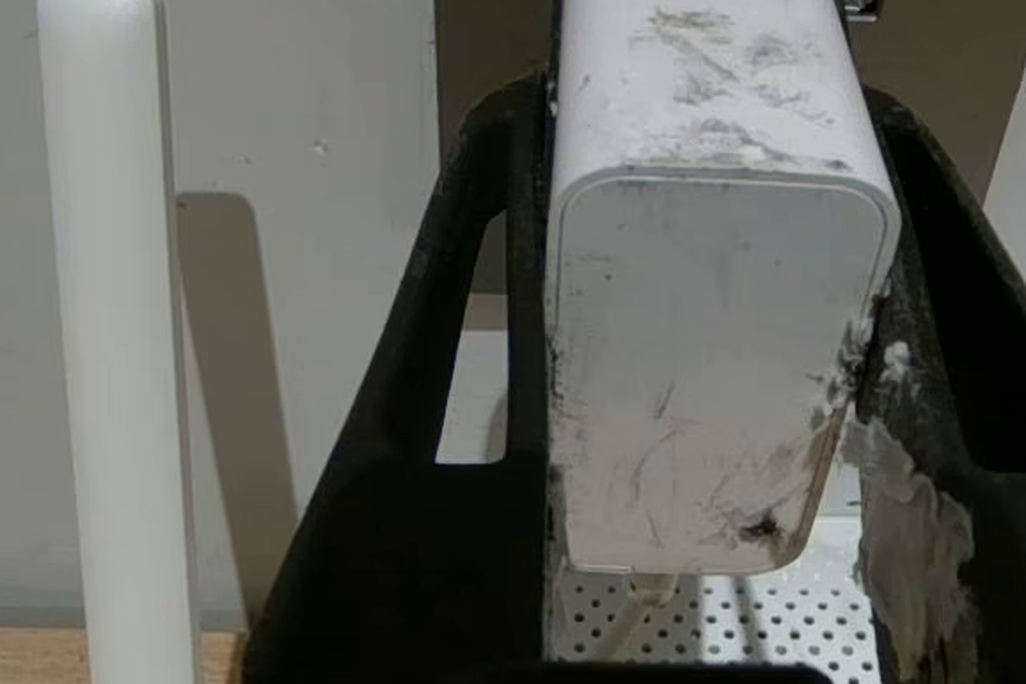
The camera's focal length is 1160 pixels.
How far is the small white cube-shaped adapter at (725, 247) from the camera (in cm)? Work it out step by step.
True span ≈ 2.9 cm
Edge pixels: (548, 239), (892, 255)
Span in pixels = √((892 - 548)² + (255 - 239)²) = 344 px
Depth = focal length · true span / span in pixels = 1160 · 2.9 / 344 = 9.8 cm
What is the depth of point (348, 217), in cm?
19.3
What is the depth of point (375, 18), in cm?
17.4
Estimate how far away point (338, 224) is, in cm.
19.4
